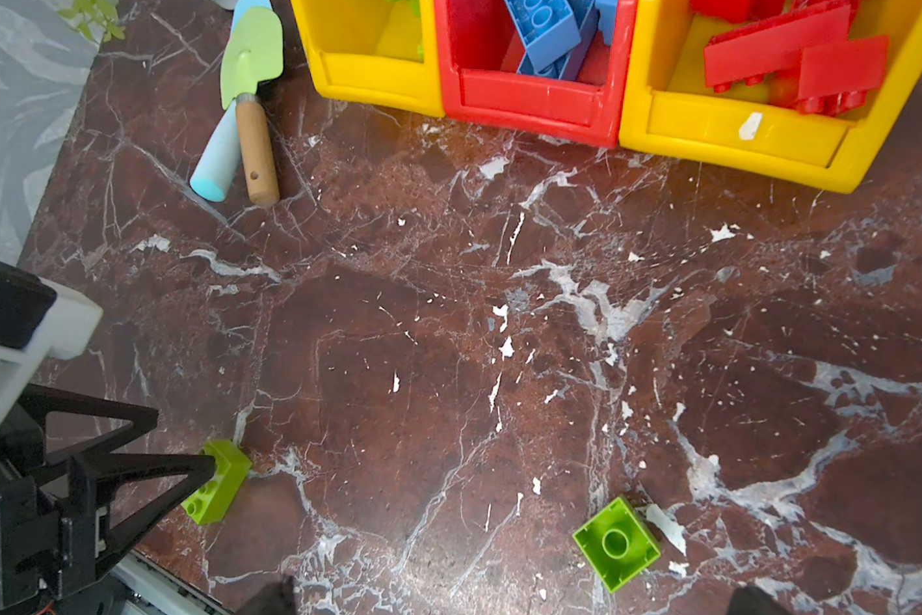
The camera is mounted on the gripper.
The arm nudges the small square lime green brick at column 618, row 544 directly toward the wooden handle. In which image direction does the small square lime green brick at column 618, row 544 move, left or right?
left
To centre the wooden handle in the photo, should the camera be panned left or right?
left
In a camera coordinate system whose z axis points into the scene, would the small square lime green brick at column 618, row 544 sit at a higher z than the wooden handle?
no
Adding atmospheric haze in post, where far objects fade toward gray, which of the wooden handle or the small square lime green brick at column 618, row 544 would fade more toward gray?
the wooden handle
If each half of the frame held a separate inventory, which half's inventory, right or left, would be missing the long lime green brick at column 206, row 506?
right
